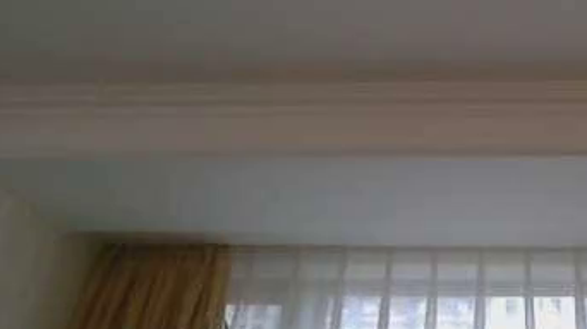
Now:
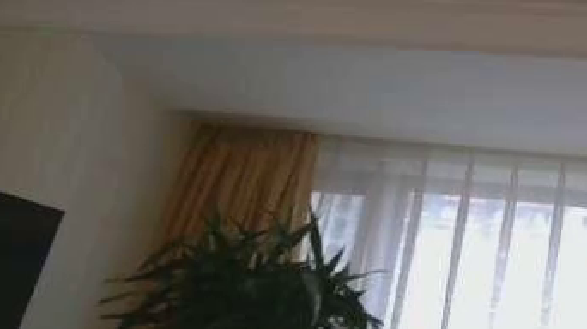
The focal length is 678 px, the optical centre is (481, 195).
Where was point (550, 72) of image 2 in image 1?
[460, 170]
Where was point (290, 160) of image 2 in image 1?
[201, 275]
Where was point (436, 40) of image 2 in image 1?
[346, 146]
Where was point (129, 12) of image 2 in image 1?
[22, 137]
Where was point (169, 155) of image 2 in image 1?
[67, 280]
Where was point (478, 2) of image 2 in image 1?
[384, 108]
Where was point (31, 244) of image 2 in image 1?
out of view
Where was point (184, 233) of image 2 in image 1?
out of view
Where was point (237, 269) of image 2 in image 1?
out of view
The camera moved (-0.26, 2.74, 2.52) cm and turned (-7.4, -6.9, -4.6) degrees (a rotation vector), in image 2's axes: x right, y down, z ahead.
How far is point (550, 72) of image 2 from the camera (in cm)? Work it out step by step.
Same point in image 1: (460, 170)
Lens distortion: small
With the camera's turn undone = (460, 170) rotated by (7.4, 6.9, 4.6) degrees = (548, 83)
Disparity in y = 83 - 72 = 11 px
Pixels from centre = 83 - 195 = -112 px
Depth = (focal length * move down - pixels from centre * move ahead) / disparity = (678 * 2.74 - (-112) * 2.52) / 11 = (1857.72 - (-282.24)) / 11 = 2139.96 / 11 = 194.5 cm
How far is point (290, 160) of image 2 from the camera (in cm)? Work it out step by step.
Same point in image 1: (201, 275)
Lens distortion: small
With the camera's turn undone = (201, 275) rotated by (7.4, 6.9, 4.6) degrees = (292, 167)
Disparity in y = 167 - 160 = 7 px, too small to triangulate
Depth by eye ~ 267.0 cm
